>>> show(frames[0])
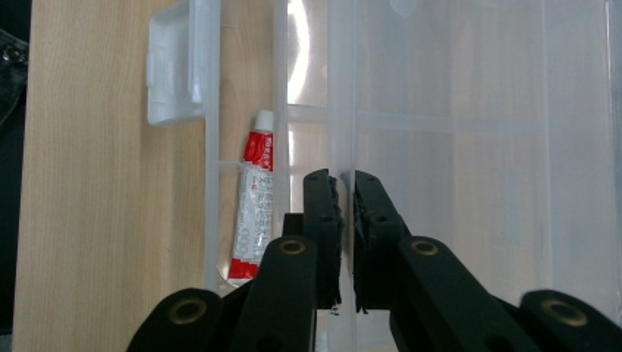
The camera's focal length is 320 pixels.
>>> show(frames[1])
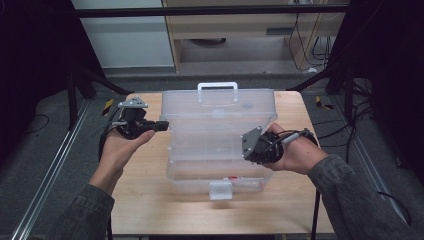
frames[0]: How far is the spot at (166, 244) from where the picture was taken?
0.235 m
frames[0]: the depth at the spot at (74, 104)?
0.222 m
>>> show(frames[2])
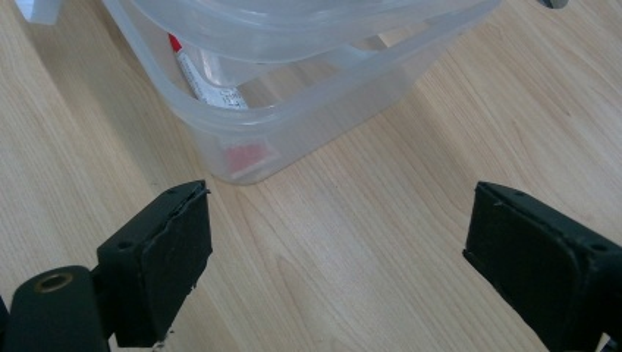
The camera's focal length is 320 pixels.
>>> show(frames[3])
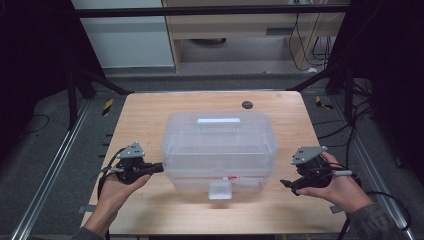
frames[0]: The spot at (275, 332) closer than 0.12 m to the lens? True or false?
true
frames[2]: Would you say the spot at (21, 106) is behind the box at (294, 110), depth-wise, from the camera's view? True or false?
true
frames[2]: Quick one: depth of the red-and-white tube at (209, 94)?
0.207 m
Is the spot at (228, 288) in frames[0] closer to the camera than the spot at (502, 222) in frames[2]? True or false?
false
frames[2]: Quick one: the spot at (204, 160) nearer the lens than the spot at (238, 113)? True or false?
false
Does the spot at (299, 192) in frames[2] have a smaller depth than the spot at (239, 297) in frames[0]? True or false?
false
